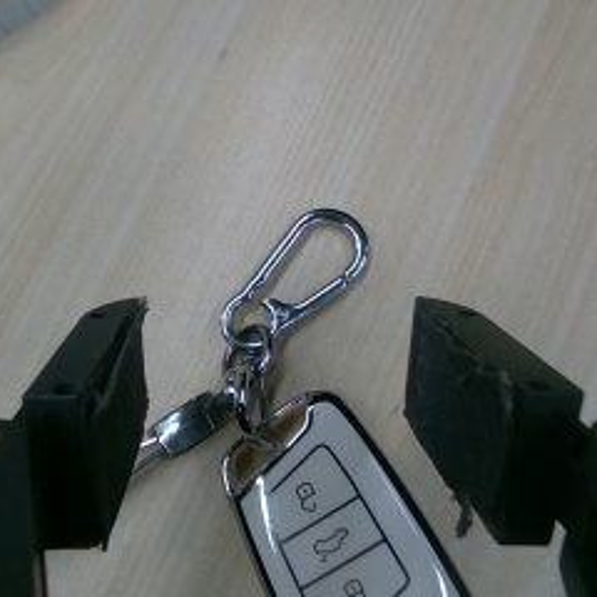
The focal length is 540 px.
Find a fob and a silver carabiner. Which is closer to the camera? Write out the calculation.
Fob: at (339, 538), depth ~ 11.6 cm
Silver carabiner: at (284, 314), depth ~ 13.8 cm
Depths: 11.6 < 13.8
Closer to the camera: fob
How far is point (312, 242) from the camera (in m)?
0.145
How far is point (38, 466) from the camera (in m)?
0.071
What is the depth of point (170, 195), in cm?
15.3
